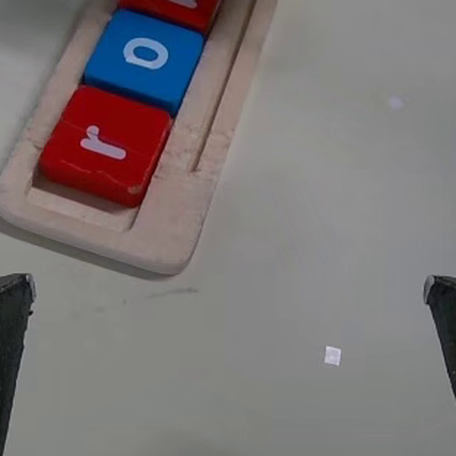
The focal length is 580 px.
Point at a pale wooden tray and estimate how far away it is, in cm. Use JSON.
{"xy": [149, 238], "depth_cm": 16.1}
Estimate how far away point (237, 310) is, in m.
0.158
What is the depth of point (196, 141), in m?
0.176
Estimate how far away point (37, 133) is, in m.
0.169
